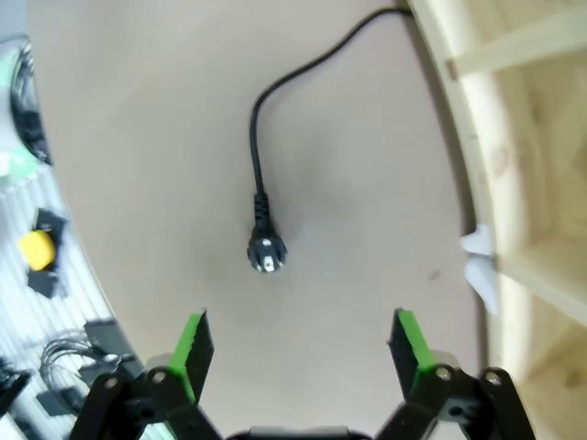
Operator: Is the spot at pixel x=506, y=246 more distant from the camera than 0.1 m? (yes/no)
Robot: Yes
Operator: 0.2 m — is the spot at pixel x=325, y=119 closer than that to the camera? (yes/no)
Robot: No
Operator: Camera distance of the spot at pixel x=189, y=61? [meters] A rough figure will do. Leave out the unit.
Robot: 0.28
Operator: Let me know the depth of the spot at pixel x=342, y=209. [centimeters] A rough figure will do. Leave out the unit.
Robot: 32
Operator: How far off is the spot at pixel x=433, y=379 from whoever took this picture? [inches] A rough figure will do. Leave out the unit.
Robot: 3
